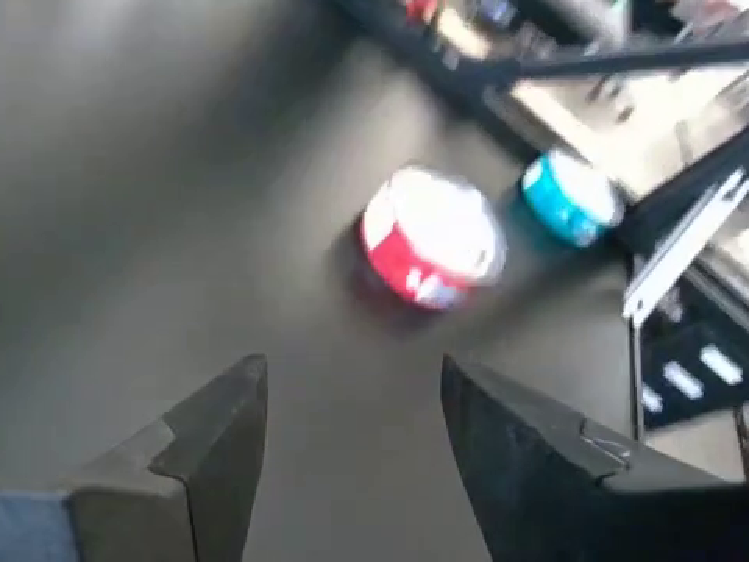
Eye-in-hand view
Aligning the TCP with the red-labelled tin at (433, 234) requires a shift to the right.
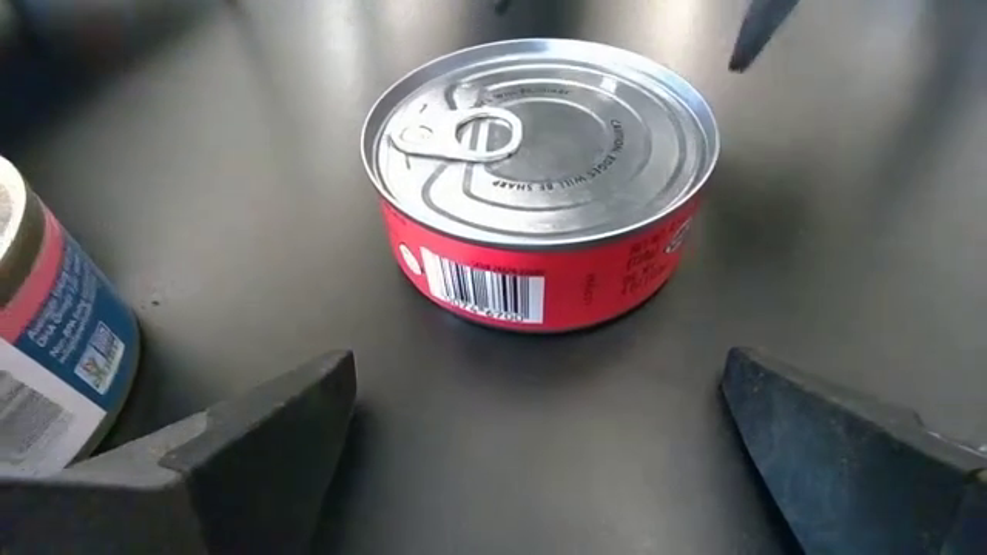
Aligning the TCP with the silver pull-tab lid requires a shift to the left.
